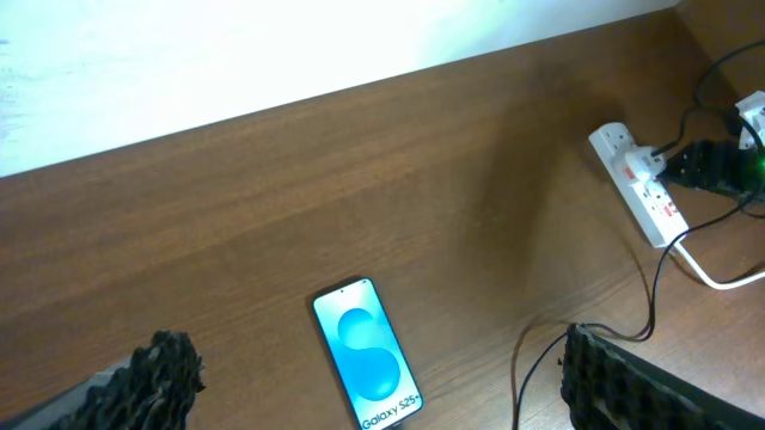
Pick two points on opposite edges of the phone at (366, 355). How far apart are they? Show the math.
Actual size ≈ 7.3 cm
Edges: (337, 369), (397, 342)
Apparent size = √((397 − 337)² + (369 − 342)²) = 66 px
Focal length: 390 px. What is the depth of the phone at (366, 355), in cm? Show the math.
Depth = focal length × actual size ÷ apparent size = 390 × 7.3 ÷ 66 = 43.1 cm
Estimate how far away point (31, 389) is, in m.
0.359
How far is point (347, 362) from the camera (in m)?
0.427
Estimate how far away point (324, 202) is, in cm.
48.9
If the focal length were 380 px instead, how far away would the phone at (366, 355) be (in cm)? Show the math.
Depth = focal length × actual size ÷ apparent size = 380 × 7.3 ÷ 66 = 42.0 cm
